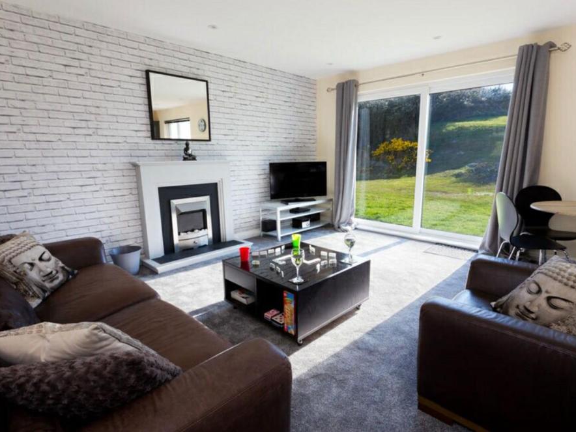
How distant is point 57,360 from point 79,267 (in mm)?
1732

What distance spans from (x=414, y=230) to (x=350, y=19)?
295 centimetres

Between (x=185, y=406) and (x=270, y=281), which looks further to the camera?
(x=270, y=281)

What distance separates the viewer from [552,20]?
9.69ft

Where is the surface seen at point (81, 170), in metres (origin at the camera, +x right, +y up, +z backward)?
(-2.01, 0.45, -3.20)

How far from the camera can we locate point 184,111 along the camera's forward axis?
3841 mm

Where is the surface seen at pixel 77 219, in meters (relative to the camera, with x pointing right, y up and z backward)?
(-2.08, -0.03, -3.24)

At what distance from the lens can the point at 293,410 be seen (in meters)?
1.55

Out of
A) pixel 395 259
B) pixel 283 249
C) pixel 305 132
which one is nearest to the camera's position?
pixel 283 249

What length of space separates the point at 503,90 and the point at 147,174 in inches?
165

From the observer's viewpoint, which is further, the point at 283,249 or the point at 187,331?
the point at 283,249

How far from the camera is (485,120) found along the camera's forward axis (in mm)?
3864

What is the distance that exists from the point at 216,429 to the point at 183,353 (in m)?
0.54

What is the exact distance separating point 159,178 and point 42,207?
107 cm

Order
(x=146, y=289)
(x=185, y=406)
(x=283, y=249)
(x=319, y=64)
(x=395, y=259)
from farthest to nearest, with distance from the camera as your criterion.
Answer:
(x=319, y=64), (x=395, y=259), (x=283, y=249), (x=146, y=289), (x=185, y=406)

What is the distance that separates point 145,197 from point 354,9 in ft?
9.04

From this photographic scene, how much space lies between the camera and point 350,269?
229 cm

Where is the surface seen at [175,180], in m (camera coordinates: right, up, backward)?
(-1.28, 0.40, -3.71)

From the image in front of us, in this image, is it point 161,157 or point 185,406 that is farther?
point 161,157

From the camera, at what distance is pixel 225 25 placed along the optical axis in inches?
124

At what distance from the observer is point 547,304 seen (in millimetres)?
1235

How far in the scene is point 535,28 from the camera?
3142 mm

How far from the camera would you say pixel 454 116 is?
163 inches
